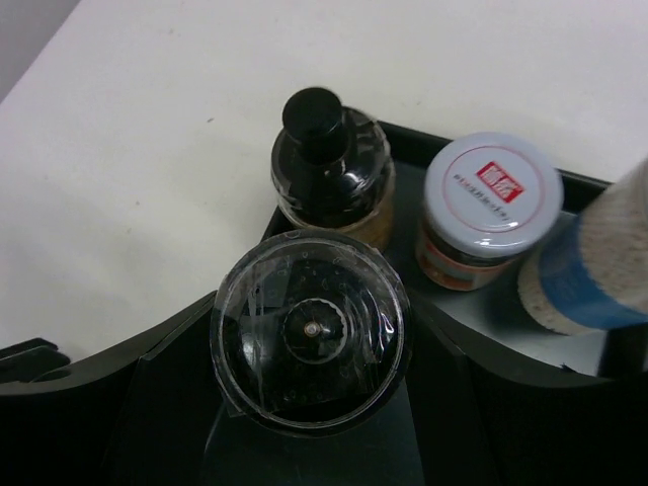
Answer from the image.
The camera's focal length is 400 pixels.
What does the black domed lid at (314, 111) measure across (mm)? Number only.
23
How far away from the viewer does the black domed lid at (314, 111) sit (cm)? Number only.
15.6
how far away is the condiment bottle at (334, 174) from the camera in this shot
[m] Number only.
0.178
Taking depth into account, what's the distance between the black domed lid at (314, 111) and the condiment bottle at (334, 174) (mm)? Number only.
32
